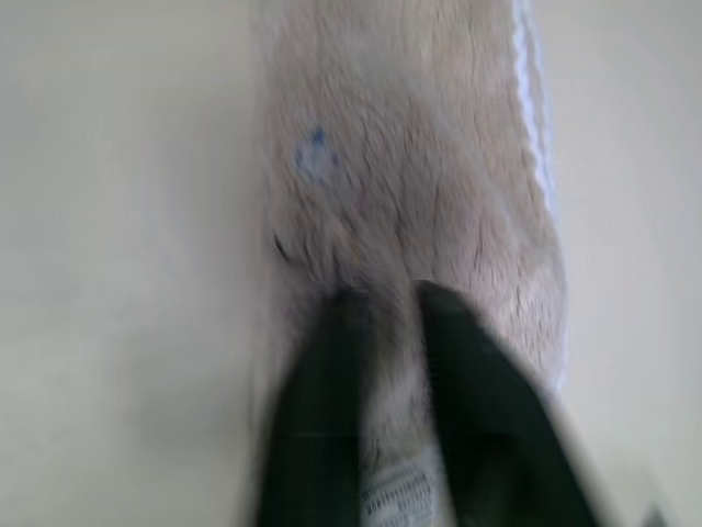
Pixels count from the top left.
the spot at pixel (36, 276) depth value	8.6 cm
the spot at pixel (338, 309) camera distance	8.1 cm
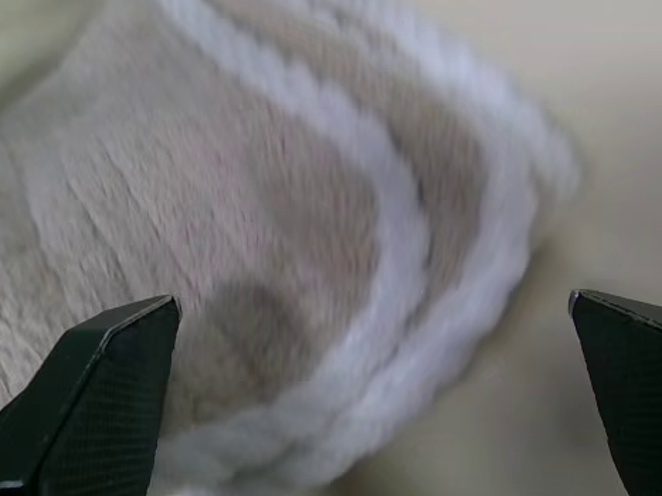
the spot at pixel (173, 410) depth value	10.4 cm
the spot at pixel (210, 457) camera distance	9.9 cm
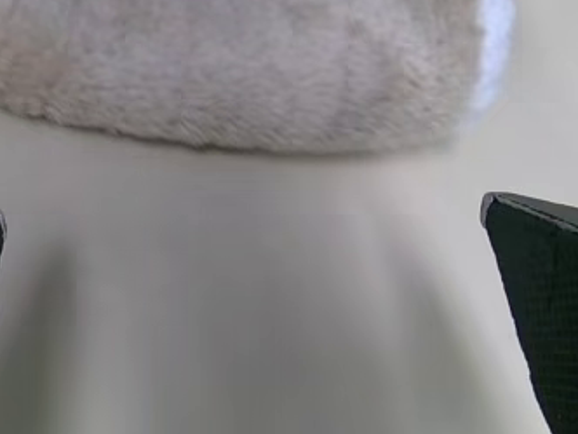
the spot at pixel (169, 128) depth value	14.4 cm
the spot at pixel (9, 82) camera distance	12.9 cm
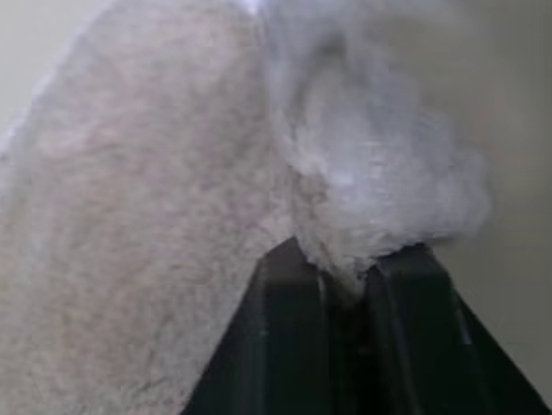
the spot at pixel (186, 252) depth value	11.5 cm
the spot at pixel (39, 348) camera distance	12.8 cm
